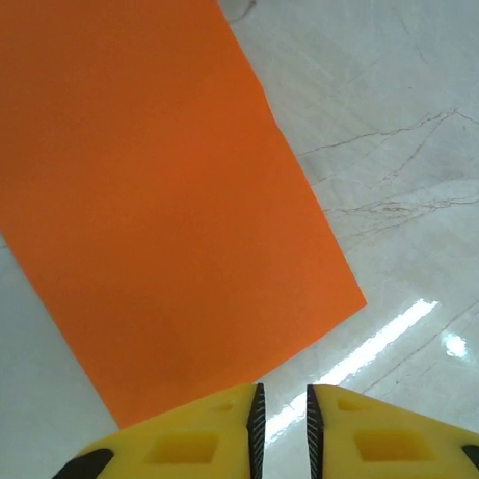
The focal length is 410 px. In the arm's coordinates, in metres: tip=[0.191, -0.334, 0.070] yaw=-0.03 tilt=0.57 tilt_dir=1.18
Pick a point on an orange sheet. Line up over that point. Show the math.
Orange sheet: at (123, 151)
Where the gripper would land: (250, 361)
Error right in the image ≈ -0.044 m
Error up in the image ≈ 0.073 m
Image right, in the arm's axes = (cos(yaw), sin(yaw)) = (cos(-0.03), sin(-0.03)) = (1.000, -0.030)
Image up, in the arm's axes = (-sin(yaw), cos(yaw)) = (0.030, 1.000)
Move = error right × image right + error up × image up = -0.044 × (1.000, -0.030) + 0.073 × (0.030, 1.000) = (-0.042, 0.074) m
Target = tip + move = (0.191, -0.334) + (-0.042, 0.074) = (0.149, -0.260) m
Distance to move = √((-0.042)² + 0.074²) = 0.085 m
Lined up before moving (within 0.02 m)? 0.085 ≥ 0.02, so no
